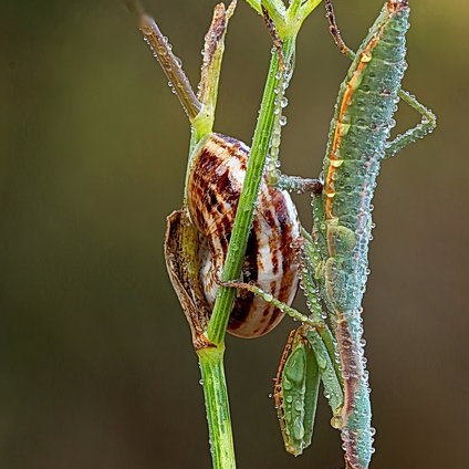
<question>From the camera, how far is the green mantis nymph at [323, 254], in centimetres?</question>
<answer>11.9cm.</answer>
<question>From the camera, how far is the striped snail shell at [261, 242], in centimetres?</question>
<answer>11.4cm.</answer>
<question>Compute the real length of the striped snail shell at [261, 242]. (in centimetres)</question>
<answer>1.5cm.</answer>
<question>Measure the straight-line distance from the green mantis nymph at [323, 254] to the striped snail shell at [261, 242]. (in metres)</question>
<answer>0.007m.</answer>
